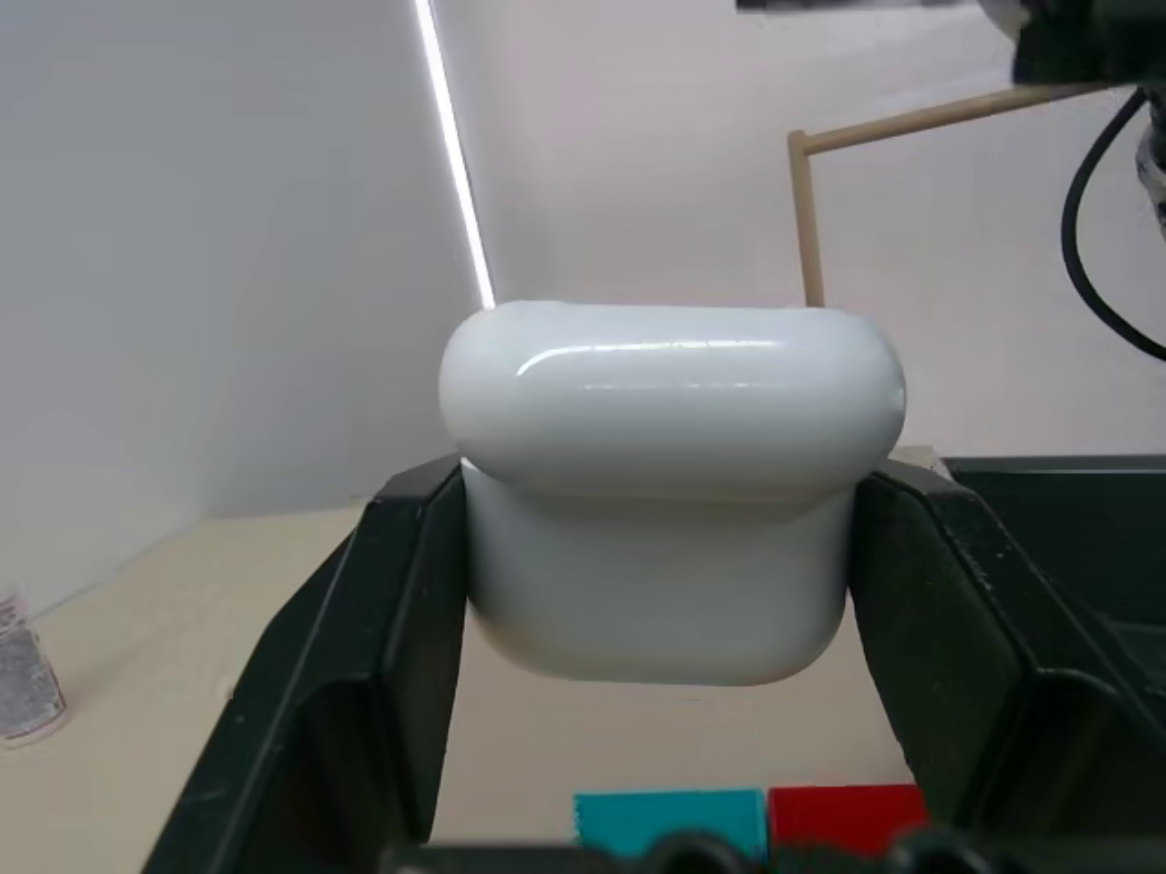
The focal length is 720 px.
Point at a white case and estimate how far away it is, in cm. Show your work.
Position in the image: (673, 488)
Edge pixels: (467, 488), (853, 499)
Span in the image = √((853 − 467)² + (499 − 488)²) = 386 px
Physical span ≈ 4.6 cm
Distance from the camera = focal length × physical span ÷ span in the image = 720 × 4.6 ÷ 386 = 8.6 cm
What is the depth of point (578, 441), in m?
0.075
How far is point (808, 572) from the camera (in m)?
0.085
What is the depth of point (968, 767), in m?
0.065
